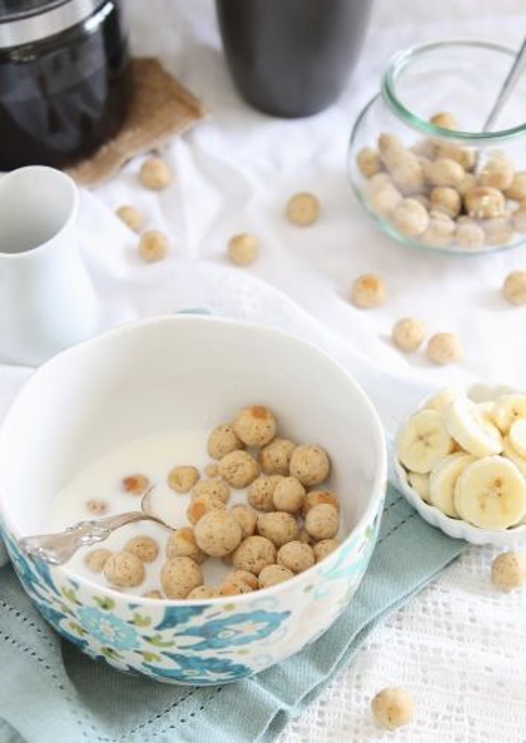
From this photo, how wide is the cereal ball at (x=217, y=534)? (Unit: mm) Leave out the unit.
16
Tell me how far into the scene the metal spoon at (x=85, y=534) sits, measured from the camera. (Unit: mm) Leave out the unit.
597
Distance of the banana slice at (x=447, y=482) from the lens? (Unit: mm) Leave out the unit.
642
